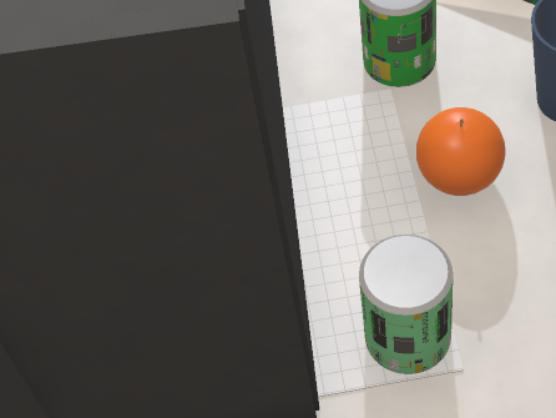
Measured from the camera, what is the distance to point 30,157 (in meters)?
0.649

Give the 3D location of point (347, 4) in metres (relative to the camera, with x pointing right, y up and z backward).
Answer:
(0.074, 0.218, -1.231)

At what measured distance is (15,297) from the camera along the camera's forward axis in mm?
766

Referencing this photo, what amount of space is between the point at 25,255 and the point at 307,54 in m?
0.539

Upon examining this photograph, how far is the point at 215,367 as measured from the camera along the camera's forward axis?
872 mm

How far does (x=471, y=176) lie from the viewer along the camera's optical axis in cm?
102.5

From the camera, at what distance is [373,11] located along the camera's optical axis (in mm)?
1078

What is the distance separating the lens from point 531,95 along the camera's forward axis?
1.134 metres

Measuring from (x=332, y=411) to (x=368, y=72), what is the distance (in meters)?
0.367

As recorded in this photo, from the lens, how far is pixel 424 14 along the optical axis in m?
1.080

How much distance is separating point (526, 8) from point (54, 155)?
0.696 meters

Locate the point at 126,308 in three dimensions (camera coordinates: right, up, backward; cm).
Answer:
(-10.3, -6.8, -79.1)

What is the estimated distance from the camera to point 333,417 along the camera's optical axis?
0.964 m
